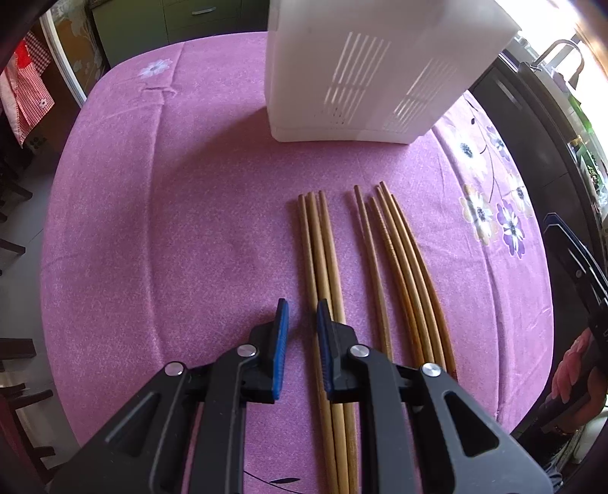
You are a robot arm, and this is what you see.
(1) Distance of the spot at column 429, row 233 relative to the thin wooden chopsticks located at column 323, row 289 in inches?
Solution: I get 3.8 in.
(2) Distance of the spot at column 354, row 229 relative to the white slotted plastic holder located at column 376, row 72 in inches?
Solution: I get 4.0 in.
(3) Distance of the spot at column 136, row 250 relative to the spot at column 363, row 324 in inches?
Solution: I get 5.9 in.
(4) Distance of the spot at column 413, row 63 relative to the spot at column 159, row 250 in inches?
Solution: I get 7.4 in.
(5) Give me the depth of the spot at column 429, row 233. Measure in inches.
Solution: Looks like 6.4 in.
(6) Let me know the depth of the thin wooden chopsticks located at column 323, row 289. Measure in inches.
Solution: That's 5.3 in.
